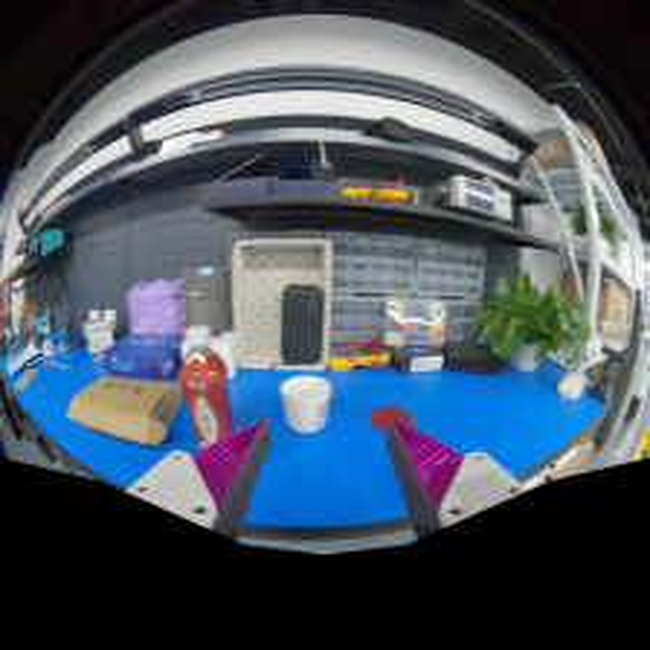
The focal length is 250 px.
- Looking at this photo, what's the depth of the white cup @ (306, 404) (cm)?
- 40.6cm
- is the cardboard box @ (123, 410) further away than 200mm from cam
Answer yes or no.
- yes
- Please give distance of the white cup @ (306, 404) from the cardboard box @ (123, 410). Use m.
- 0.340m
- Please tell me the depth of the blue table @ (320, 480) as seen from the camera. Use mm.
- 323mm
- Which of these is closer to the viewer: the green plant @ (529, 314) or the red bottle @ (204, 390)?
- the red bottle
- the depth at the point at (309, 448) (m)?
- 0.396m
